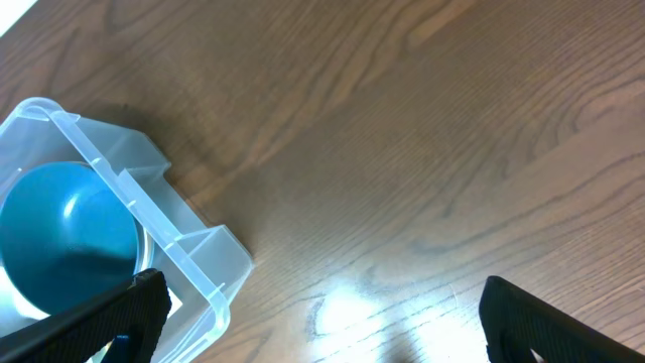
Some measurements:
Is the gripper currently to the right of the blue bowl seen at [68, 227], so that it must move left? Yes.
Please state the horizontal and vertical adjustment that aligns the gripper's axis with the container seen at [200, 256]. Left by 11.6 cm and down by 12.6 cm.
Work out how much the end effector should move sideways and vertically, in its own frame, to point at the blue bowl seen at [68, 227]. Left by 31.6 cm and down by 15.1 cm.
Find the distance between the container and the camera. 31.4 cm.
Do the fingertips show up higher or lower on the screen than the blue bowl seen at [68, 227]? Lower.
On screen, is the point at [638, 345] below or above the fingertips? Below.
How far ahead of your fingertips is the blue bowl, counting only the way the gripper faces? 27.0 cm.
